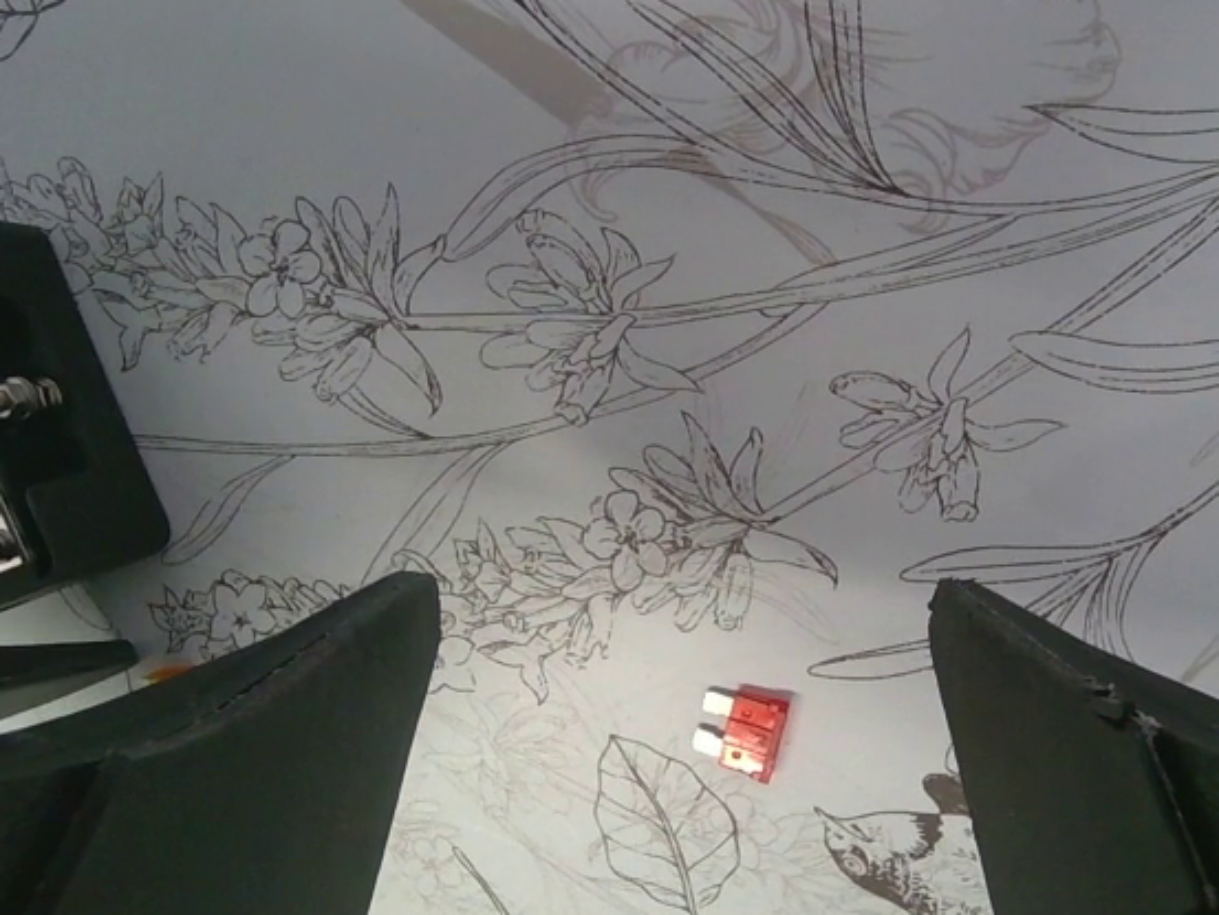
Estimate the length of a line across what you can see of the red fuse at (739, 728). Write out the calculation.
Real size ~ 1.9 cm
Endpoints: (729, 769), (751, 688)
Size in the image = sqrt((751 - 729)**2 + (769 - 688)**2) = 84 px
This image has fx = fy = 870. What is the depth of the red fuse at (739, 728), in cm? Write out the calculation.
Distance = focal length * real size / size in the image = 870 * 1.9 / 84 = 19.7 cm
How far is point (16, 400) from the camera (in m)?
0.191
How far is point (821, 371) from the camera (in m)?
0.181
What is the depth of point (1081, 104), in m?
0.165
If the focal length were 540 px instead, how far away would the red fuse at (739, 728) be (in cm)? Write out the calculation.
Distance = focal length * real size / size in the image = 540 * 1.9 / 84 = 12.2 cm
